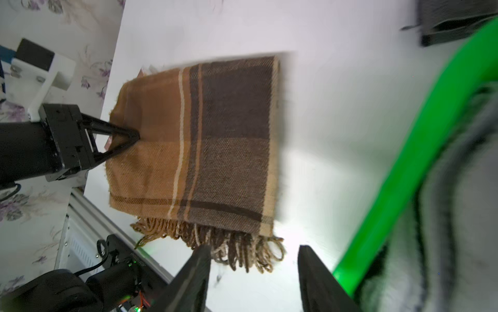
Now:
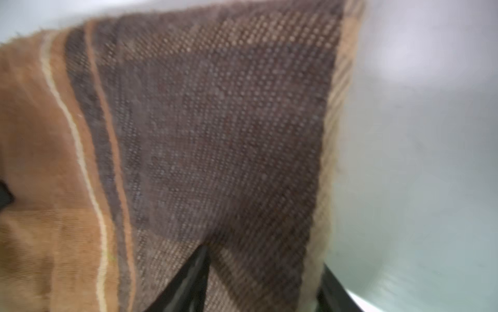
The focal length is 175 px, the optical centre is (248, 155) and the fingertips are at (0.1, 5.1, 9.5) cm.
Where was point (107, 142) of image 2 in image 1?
[197, 104]
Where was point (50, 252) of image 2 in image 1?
[152, 163]
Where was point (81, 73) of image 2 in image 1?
[194, 79]
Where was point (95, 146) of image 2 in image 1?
[192, 106]
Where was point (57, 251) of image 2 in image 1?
[156, 162]
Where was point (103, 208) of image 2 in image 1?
[186, 137]
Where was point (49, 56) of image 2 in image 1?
[182, 74]
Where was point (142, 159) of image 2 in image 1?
[212, 107]
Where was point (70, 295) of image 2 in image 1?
[159, 185]
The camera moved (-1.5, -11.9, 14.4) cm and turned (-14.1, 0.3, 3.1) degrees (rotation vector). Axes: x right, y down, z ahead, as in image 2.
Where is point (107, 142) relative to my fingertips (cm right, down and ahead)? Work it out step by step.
In image 1: (197, 104)
Lens distortion: small, but non-square pixels can throw off triangulation
Depth ≈ 9.4 cm
Right of the camera = (x - centre x) * depth / focal length = (107 - 248) * 9.4 / 175 = -7.6 cm
Down from the camera = (y - centre y) * depth / focal length = (142 - 155) * 9.4 / 175 = -0.7 cm
Offset = (right, down, depth) - fingertips = (-7.6, -0.7, 9.4) - (0.1, 5.1, 9.5) = (-7.7, -5.8, -0.1) cm
Would the fingertips close on that exact spot? no
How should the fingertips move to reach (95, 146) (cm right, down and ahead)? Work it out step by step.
In image 1: (192, 106)
Lens distortion: small, but non-square pixels can throw off triangulation
Depth ≈ 9.7 cm
Right of the camera = (x - centre x) * depth / focal length = (95 - 248) * 9.7 / 175 = -8.5 cm
Down from the camera = (y - centre y) * depth / focal length = (146 - 155) * 9.7 / 175 = -0.5 cm
Offset = (right, down, depth) - fingertips = (-8.5, -0.5, 9.7) - (0.1, 5.1, 9.5) = (-8.6, -5.6, 0.2) cm
Would the fingertips close on that exact spot? no
